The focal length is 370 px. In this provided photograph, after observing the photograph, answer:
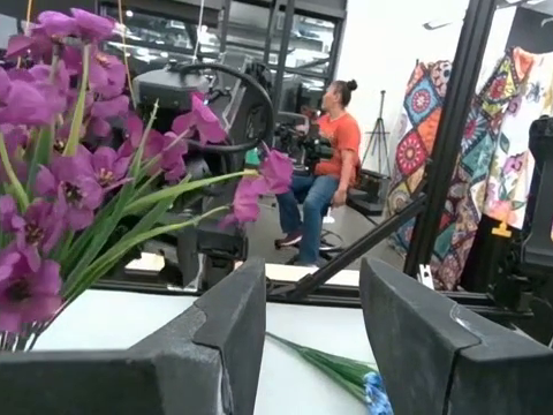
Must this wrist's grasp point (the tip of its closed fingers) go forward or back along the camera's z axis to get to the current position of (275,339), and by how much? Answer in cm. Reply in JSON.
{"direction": "forward", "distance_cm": 46.5}

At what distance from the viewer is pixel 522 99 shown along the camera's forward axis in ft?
7.932

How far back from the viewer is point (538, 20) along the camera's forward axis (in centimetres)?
447.5

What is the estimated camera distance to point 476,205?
8.954 ft

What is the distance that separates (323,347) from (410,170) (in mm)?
3072

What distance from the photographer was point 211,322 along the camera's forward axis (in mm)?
67

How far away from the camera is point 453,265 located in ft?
9.526

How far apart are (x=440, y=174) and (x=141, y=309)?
1.830 feet

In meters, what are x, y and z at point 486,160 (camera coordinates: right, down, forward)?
(1.513, -0.336, 2.660)

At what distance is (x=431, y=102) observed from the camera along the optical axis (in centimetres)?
319.2

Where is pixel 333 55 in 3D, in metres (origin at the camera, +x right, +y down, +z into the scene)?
(0.733, -1.946, 4.792)

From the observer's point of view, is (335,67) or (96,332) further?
(335,67)

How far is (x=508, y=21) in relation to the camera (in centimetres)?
454.3

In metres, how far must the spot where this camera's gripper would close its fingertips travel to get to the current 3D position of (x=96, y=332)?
0.515

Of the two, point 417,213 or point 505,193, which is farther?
point 505,193

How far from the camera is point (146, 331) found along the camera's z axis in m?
0.542

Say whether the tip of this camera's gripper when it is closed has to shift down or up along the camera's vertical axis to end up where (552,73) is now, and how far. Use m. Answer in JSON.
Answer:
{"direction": "up", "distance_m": 0.841}

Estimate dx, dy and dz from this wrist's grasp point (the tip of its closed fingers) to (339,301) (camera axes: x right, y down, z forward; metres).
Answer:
(0.108, 0.158, 0.596)

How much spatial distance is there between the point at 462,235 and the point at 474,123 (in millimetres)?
848

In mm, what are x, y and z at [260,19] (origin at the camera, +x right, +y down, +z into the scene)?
(-180, -2188, 4335)

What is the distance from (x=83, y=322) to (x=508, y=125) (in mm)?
2799

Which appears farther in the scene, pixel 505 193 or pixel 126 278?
pixel 505 193

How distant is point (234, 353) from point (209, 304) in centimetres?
1.2

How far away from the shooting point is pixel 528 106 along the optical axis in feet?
7.811

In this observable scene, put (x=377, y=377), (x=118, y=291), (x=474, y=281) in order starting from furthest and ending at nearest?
1. (x=474, y=281)
2. (x=118, y=291)
3. (x=377, y=377)

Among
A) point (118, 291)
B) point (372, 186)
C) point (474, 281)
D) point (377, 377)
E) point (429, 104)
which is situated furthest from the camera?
point (372, 186)

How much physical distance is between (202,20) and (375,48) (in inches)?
80.86
